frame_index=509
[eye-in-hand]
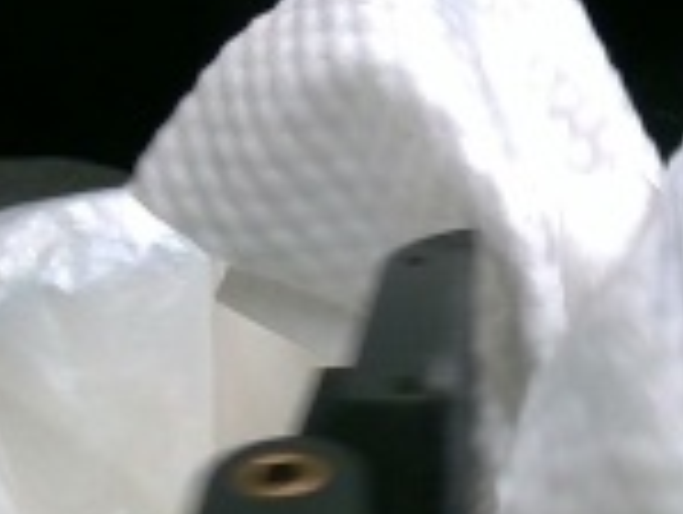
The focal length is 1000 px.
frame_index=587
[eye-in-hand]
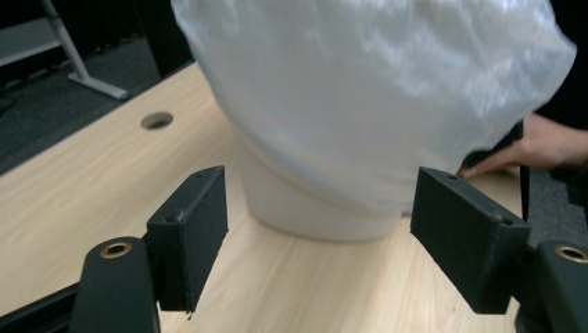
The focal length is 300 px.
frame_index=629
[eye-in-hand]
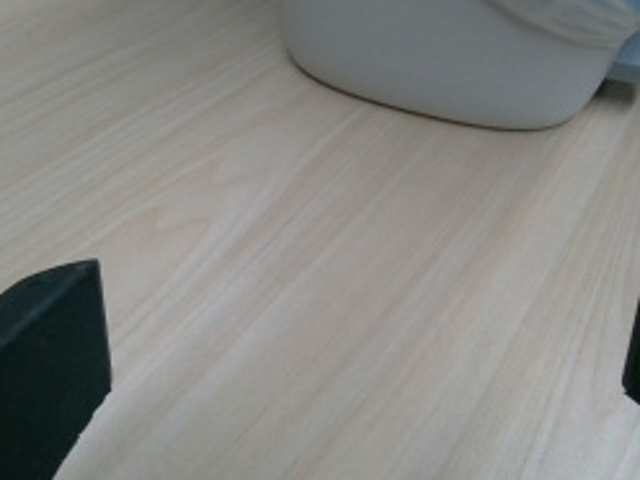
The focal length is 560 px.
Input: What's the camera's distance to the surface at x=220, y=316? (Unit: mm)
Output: 211 mm from the camera.
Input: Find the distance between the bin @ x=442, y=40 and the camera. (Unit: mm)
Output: Approximately 263 mm.
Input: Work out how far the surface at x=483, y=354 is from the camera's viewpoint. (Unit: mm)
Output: It's roughly 207 mm from the lens.
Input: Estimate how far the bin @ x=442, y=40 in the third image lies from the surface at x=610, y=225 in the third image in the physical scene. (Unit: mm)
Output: Close to 116 mm.
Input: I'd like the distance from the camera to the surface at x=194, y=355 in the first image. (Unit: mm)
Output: 222 mm from the camera.
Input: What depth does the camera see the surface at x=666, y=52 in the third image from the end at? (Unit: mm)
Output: Roughly 1042 mm from the viewpoint.
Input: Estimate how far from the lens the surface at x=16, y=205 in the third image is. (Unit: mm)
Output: Looks like 240 mm.
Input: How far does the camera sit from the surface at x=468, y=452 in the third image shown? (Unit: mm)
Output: About 183 mm.
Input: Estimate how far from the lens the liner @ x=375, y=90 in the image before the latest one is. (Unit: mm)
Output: 177 mm, roughly.
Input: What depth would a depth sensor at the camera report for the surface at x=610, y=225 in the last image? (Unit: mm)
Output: 256 mm.
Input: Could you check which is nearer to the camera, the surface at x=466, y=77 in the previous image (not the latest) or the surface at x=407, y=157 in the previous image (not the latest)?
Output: The surface at x=466, y=77 in the previous image (not the latest).
